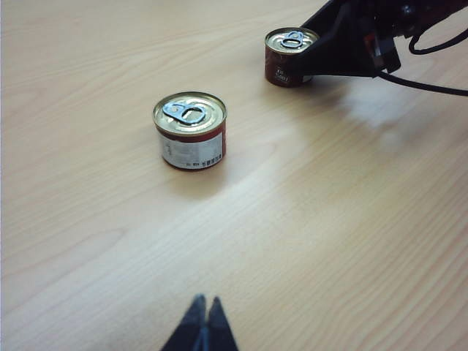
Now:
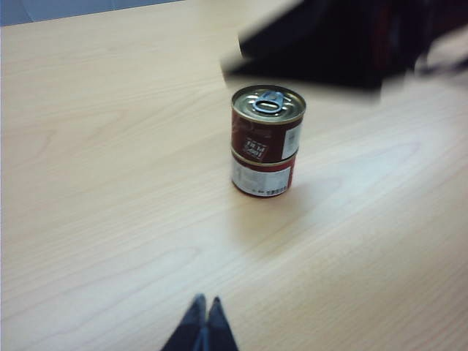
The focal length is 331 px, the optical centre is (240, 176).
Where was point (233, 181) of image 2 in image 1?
[164, 158]
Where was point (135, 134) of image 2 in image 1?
[54, 113]
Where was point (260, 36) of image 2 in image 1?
moved
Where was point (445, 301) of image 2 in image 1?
[376, 253]
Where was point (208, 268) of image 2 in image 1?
[135, 248]
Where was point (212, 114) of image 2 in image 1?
[141, 86]
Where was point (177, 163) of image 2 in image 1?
[101, 141]
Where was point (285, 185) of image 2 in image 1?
[220, 153]
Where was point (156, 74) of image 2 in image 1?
[78, 48]
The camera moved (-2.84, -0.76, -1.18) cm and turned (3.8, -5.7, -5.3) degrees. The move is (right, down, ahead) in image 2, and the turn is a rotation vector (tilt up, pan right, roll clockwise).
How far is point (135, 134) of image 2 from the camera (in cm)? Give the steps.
Same point in image 1: (54, 113)
Lens distortion: small
Without the rotation = (54, 113) rotated by (-3.8, 5.7, 5.3) degrees = (102, 124)
Disparity in x = 102 - 135 = -33 px
Pixels from centre = 102 - 240 = -138 px
Depth = (focal length × move right - pixels from centre × move ahead) / disparity = (331 × (-2.84) - (-138) × (-1.18)) / (-33) = (-940.04 - 162.84) / (-33) = -1102.88 / (-33) = 33.4 cm
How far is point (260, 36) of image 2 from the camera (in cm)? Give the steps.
Same point in image 1: it moved, so can't triangulate
Depth by eye ≈ 19.7 cm
